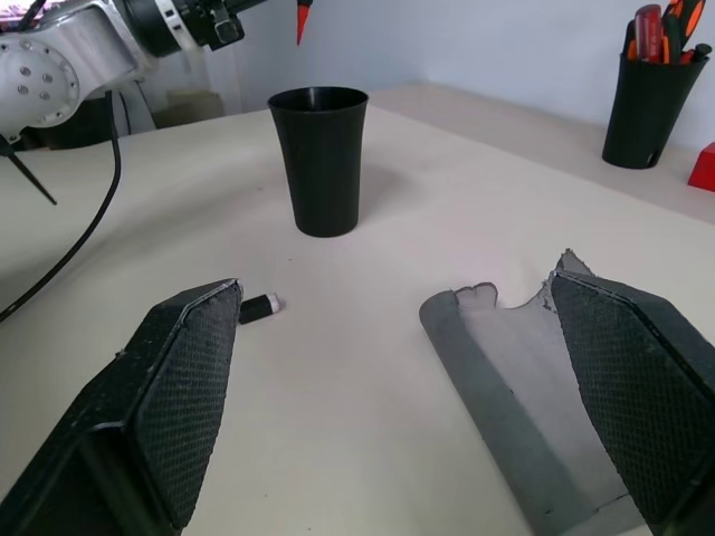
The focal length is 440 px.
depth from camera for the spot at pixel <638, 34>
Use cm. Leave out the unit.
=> 44.1
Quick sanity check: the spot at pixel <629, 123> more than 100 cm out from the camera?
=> no
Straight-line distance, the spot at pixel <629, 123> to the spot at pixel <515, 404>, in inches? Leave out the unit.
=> 16.2
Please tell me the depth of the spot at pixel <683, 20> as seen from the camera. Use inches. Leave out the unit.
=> 16.8
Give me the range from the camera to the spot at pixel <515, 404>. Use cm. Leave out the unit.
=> 21.8
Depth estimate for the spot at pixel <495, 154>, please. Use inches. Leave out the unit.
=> 21.3
